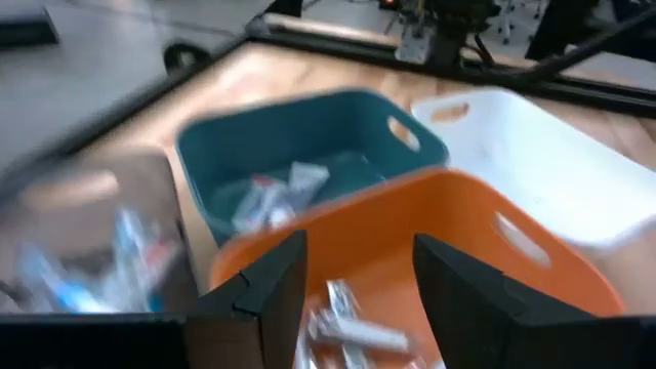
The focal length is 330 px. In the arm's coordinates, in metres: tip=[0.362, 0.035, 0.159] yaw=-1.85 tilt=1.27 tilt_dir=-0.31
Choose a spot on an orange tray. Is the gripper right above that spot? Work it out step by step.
Orange tray: pixel (410, 220)
Going straight down, the gripper lands: below the image
Error right in the image ≈ 0.064 m
Error up in the image ≈ 0.121 m
Image right, in the arm's axes = (cos(yaw), sin(yaw)) = (cos(-1.85), sin(-1.85)) = (-0.276, -0.961)
Image up, in the arm's axes = (-sin(yaw), cos(yaw)) = (0.961, -0.276)
Move = error right × image right + error up × image up = 0.064 × (-0.276, -0.961) + 0.121 × (0.961, -0.276) = (0.099, -0.095) m
Target = tip + move = (0.362, 0.035) + (0.099, -0.095) = (0.461, -0.060) m
Distance to move = √(0.099² + (-0.095)²) = 0.137 m
Lined up (within 0.02 m)? 0.137 ≥ 0.02, so no
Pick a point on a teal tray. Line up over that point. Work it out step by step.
Teal tray: pixel (349, 128)
Going straight down, the gripper lands: below the image
Error right in the image ≈ 0.018 m
Error up in the image ≈ 0.253 m
Image right, in the arm's axes = (cos(yaw), sin(yaw)) = (cos(-1.85), sin(-1.85)) = (-0.276, -0.961)
Image up, in the arm's axes = (-sin(yaw), cos(yaw)) = (0.961, -0.276)
Move = error right × image right + error up × image up = 0.018 × (-0.276, -0.961) + 0.253 × (0.961, -0.276) = (0.238, -0.087) m
Target = tip + move = (0.362, 0.035) + (0.238, -0.087) = (0.600, -0.052) m
Distance to move = √(0.238² + (-0.087)²) = 0.253 m
Lined up before the move (within 0.02 m)? 0.253 ≥ 0.02, so no
